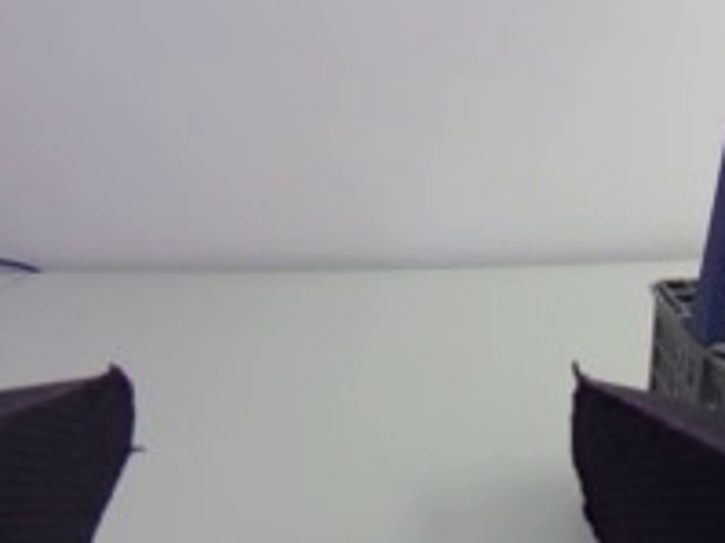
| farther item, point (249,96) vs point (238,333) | Point (249,96). |
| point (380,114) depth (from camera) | 774 millimetres. |
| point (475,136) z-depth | 782 millimetres. |
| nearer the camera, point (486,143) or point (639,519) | Point (639,519). |
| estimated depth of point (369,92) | 767 millimetres. |
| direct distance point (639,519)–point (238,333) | 583 millimetres. |
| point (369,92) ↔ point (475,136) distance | 110 millimetres. |
